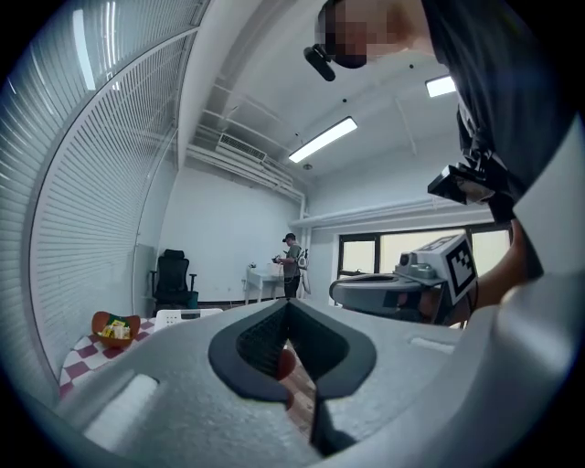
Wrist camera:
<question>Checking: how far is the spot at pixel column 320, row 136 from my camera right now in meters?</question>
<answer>Roughly 1.69 m from the viewpoint.</answer>
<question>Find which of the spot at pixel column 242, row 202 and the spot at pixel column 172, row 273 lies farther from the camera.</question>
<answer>the spot at pixel column 242, row 202</answer>
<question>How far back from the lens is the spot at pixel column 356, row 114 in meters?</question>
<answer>I'd estimate 1.59 m.</answer>
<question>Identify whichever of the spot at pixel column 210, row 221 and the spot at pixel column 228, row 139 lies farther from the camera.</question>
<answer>The spot at pixel column 210, row 221 is more distant.</answer>
